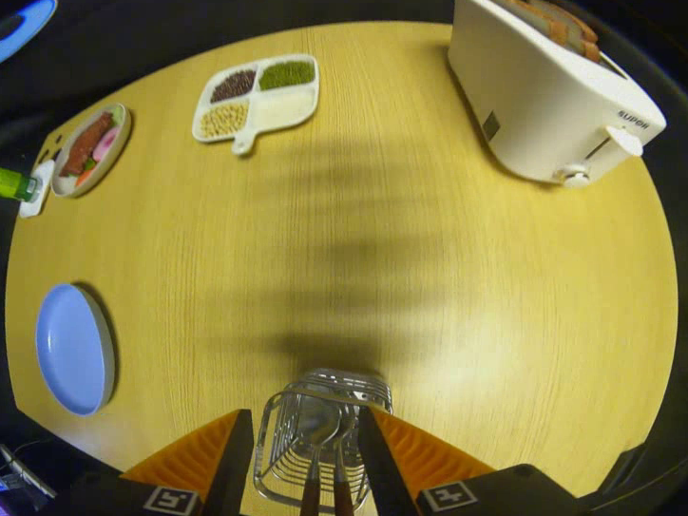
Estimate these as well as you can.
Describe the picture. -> A gripper with orange and black fingers is over a wire basket on a wooden table that also holds a white toaster, a blue dish, a divided tray of grains and a plate of food.
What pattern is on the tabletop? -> Light wood grain
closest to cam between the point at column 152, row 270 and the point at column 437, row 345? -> The point at column 437, row 345.
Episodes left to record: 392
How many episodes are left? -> There are 392 episodes left to record.
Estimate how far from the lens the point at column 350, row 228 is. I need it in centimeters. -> 26.9 cm.
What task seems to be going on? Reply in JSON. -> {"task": "reaching for or handling utensils in a wire basket"}
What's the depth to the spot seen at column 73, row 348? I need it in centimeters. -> 30.3 cm.
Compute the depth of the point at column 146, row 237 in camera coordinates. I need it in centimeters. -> 32.3 cm.
